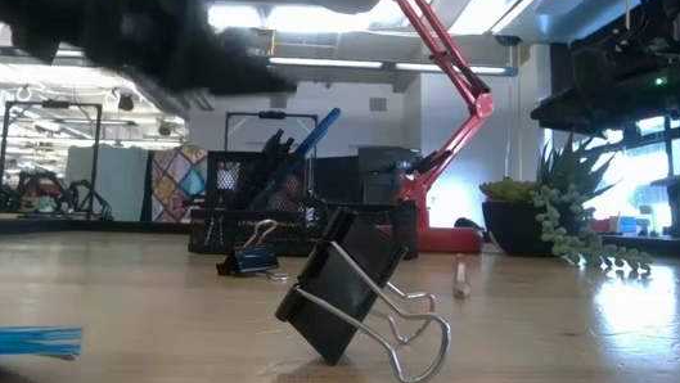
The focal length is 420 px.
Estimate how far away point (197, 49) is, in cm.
28.1
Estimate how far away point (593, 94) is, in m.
0.435
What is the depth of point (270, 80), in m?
0.280
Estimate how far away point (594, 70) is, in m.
0.438
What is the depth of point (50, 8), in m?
0.303
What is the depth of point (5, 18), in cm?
33.9
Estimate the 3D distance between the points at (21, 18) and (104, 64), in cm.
15.2
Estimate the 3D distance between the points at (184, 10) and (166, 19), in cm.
1.4
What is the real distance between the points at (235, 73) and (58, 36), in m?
0.151
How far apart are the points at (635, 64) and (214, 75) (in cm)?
47.2
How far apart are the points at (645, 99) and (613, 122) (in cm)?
7.8
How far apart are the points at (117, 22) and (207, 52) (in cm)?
6.8
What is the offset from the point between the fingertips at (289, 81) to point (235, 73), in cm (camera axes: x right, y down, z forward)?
-3.5, -0.1, -2.0
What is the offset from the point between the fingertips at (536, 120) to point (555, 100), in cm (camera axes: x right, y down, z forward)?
0.2, -1.9, -4.1
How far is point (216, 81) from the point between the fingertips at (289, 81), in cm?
5.2
